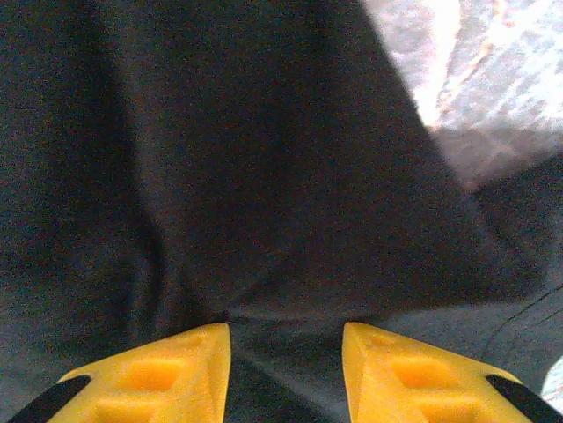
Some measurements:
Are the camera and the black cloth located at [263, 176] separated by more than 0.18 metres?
no
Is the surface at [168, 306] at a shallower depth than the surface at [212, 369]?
no
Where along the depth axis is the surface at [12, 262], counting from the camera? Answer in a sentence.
I'd estimate 0.087 metres.
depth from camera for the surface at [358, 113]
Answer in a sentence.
The depth is 0.074 metres.
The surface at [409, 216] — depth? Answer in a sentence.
It's 0.086 metres away.
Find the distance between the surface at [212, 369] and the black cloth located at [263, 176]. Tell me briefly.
Close to 0.045 metres.
